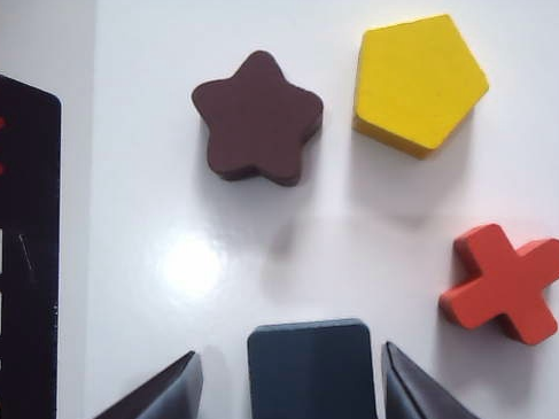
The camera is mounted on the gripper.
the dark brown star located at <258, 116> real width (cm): 3.4
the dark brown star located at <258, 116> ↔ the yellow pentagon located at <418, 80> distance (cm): 4.4
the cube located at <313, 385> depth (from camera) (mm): 134
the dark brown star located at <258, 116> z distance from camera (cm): 14.0
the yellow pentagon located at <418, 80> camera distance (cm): 14.1
